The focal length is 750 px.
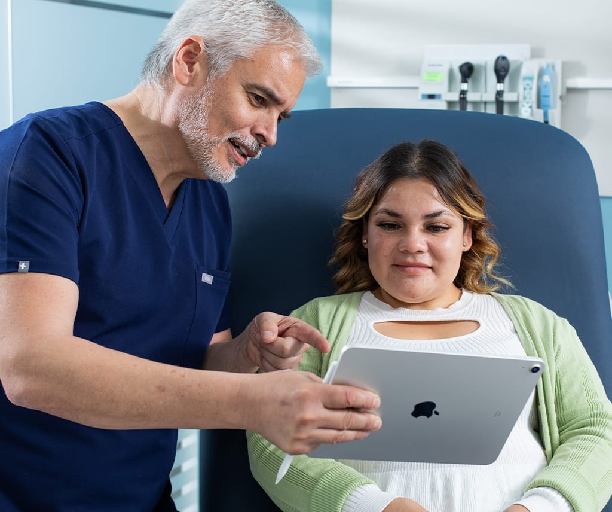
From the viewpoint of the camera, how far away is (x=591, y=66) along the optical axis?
2.29m

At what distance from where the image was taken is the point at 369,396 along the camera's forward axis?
0.85m

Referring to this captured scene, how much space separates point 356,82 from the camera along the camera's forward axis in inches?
98.7

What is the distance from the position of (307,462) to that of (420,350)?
0.45 m

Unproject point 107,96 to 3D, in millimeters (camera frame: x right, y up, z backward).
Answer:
(-544, 439, -2049)

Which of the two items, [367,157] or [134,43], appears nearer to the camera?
[367,157]

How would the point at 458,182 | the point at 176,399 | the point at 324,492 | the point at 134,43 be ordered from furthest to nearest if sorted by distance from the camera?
the point at 134,43 → the point at 458,182 → the point at 324,492 → the point at 176,399

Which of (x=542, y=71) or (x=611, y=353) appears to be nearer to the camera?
(x=611, y=353)

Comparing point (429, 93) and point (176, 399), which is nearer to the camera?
point (176, 399)

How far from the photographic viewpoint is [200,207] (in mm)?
1364

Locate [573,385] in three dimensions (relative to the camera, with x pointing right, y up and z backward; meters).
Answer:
(0.47, -0.23, -1.32)

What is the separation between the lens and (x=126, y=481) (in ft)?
4.02

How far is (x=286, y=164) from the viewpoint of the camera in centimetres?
164

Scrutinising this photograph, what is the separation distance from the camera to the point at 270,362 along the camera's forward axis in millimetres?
1210

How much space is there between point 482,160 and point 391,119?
0.73 feet

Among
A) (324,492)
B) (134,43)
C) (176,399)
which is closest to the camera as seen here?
(176,399)

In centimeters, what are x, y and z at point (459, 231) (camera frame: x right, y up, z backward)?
(29, 5, -141)

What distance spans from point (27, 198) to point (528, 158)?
1047 mm

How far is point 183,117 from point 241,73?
12 centimetres

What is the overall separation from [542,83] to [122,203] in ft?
5.02

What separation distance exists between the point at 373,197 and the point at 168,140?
42 cm

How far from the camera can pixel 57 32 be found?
6.12ft

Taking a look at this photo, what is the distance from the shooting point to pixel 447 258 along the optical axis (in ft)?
4.52
